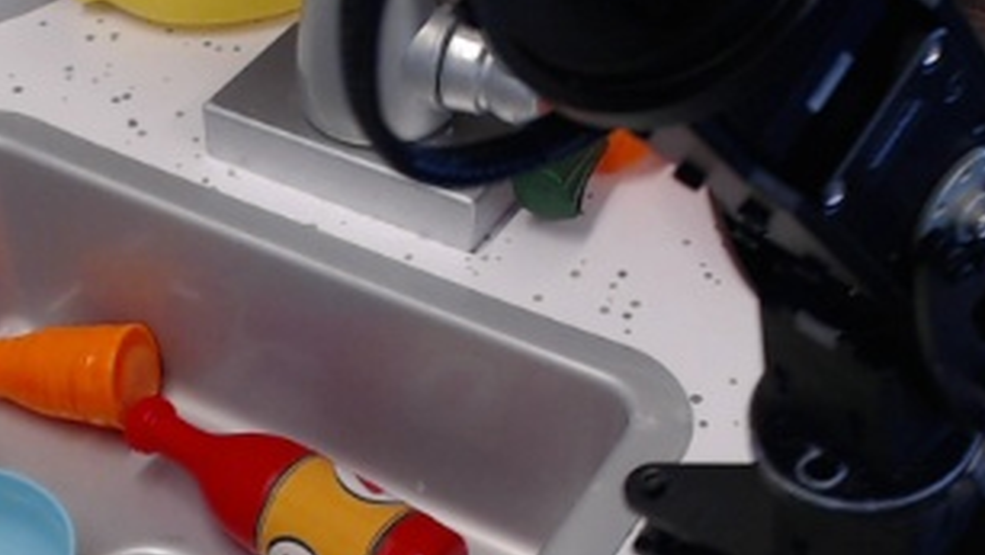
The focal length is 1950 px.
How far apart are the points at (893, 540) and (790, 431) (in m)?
0.027
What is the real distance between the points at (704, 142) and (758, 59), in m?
0.026
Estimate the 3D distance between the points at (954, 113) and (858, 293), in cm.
5.6
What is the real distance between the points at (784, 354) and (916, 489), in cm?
3.3
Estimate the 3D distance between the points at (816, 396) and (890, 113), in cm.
8.3
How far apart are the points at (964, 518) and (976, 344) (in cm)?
7.6
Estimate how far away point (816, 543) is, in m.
0.362
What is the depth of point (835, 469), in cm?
33.7
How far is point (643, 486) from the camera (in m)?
0.398
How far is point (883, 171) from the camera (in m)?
0.260
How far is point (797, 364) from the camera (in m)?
0.327
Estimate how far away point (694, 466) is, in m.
0.399
